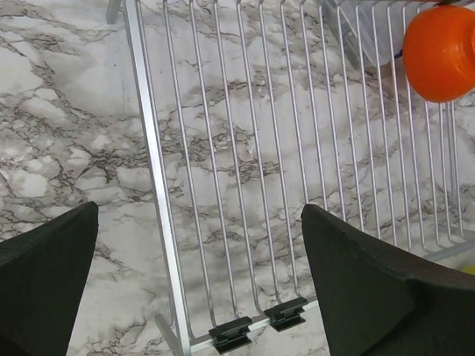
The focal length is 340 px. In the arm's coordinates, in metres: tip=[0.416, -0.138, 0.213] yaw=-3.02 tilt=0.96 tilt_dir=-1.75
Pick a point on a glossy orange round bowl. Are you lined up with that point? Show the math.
Glossy orange round bowl: at (449, 39)
Spot straight below the gripper: (130, 193)
Gap right in the image: about 0.316 m
Gap up in the image: about 0.161 m
Image right, in the arm's axes = (cos(yaw), sin(yaw)) = (cos(-3.02), sin(-3.02)) = (-0.993, -0.121)
Image up, in the arm's axes = (-sin(yaw), cos(yaw)) = (0.121, -0.993)
Move = gap right * image right + gap up * image up = 0.316 * (-0.993, -0.121) + 0.161 * (0.121, -0.993) = (-0.294, -0.198) m
Goal = tip + move = (0.416, -0.138) + (-0.294, -0.198) = (0.122, -0.336) m
Length of the move = sqrt((-0.294)^2 + (-0.198)^2) = 0.354 m
Lined up (within 0.02 m)? 0.354 >= 0.02, so no
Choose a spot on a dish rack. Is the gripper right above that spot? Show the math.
Dish rack: at (263, 124)
Spot straight below the gripper: (130, 193)
Gap right in the image: about 0.145 m
Gap up in the image: about 0.073 m
Image right, in the arm's axes = (cos(yaw), sin(yaw)) = (cos(-3.02), sin(-3.02)) = (-0.993, -0.121)
Image up, in the arm's axes = (-sin(yaw), cos(yaw)) = (0.121, -0.993)
Move = gap right * image right + gap up * image up = 0.145 * (-0.993, -0.121) + 0.073 * (0.121, -0.993) = (-0.135, -0.090) m
Goal = tip + move = (0.416, -0.138) + (-0.135, -0.090) = (0.281, -0.228) m
Length of the move = sqrt((-0.135)^2 + (-0.090)^2) = 0.162 m
Lined up (within 0.02 m)? 0.162 >= 0.02, so no
